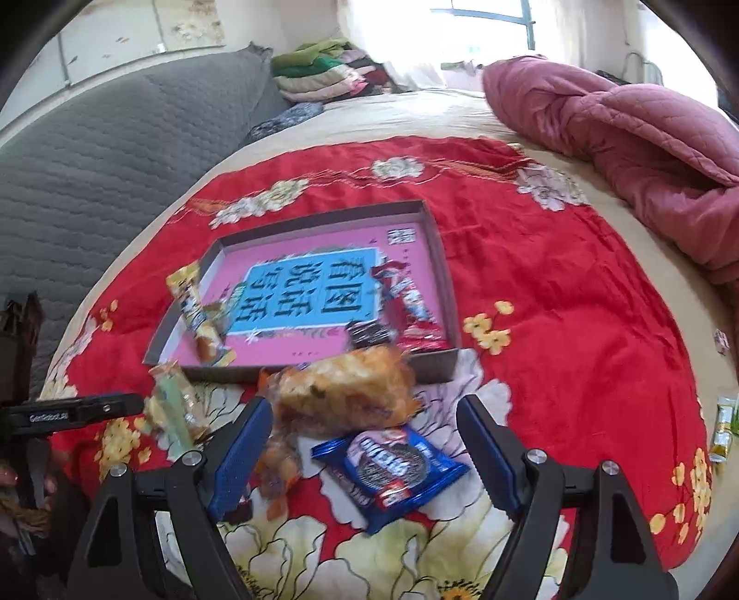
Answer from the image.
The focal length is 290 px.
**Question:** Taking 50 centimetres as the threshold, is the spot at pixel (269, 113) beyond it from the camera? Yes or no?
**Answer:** yes

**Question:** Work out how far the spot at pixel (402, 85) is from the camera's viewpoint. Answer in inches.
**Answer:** 70.0 inches

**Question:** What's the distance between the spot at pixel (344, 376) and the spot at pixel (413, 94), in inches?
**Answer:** 65.1 inches

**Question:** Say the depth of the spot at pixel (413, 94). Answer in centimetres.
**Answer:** 116.8 centimetres

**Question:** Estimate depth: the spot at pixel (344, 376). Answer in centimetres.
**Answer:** 16.1 centimetres

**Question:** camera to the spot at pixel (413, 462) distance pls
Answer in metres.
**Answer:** 0.154 metres

